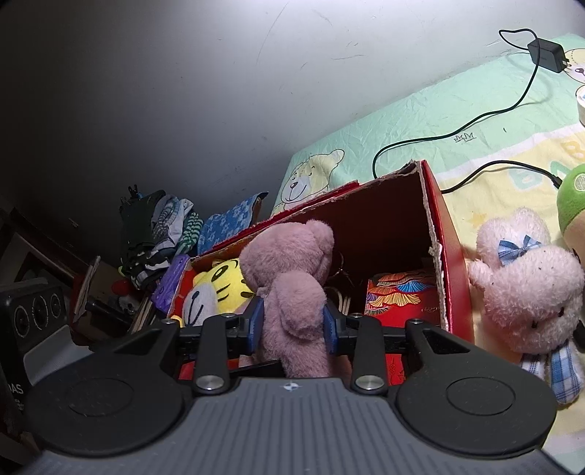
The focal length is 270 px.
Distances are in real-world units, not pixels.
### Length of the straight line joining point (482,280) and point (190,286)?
~31.7 centimetres

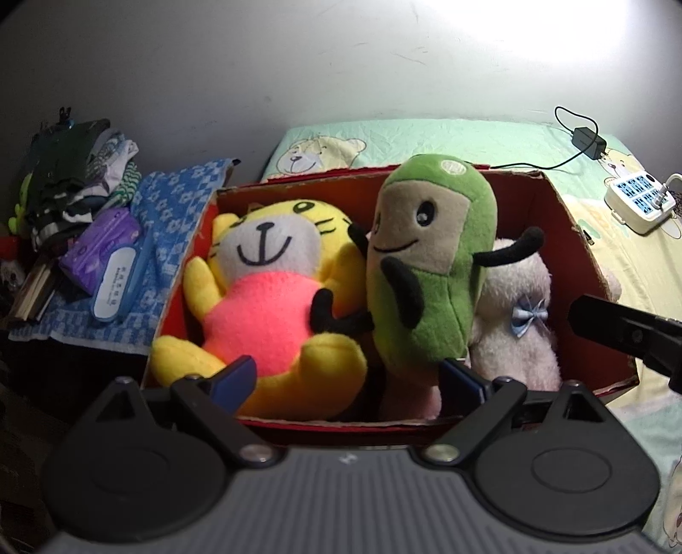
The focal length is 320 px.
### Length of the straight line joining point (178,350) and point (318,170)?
~39.8 centimetres

